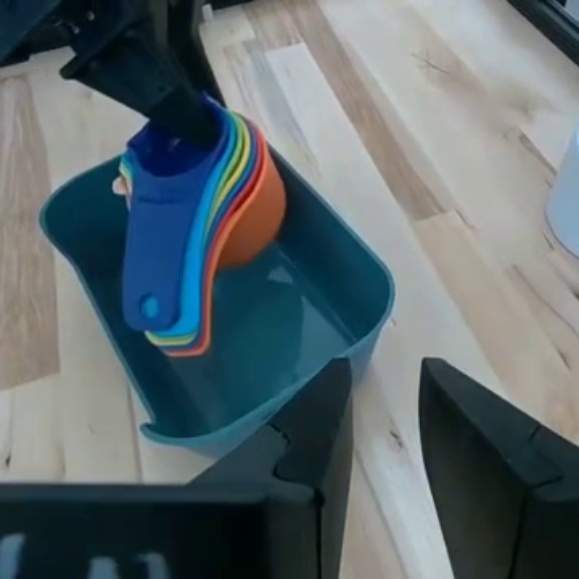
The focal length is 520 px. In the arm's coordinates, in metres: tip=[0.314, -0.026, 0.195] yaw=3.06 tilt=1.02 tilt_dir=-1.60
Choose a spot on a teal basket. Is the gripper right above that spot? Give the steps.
Teal basket: at (301, 303)
Going straight down, the gripper lands at: (392, 568)
Offset right in the picture ≈ -0.053 m
Offset up in the picture ≈ 0.162 m
Picture right, in the arm's axes = (cos(yaw), sin(yaw)) = (cos(3.06), sin(3.06)) = (-0.997, 0.082)
Picture up, in the arm's axes = (-sin(yaw), cos(yaw)) = (-0.082, -0.997)
Move = offset right × picture right + offset up × picture up = -0.053 × (-0.997, 0.082) + 0.162 × (-0.082, -0.997) = (0.040, -0.166) m
New position = tip + move = (0.314, -0.026) + (0.040, -0.166) = (0.354, -0.192) m
Length of the move = √(0.040² + (-0.166)²) = 0.171 m
Lined up (within 0.02 m)? 0.171 ≥ 0.02, so no
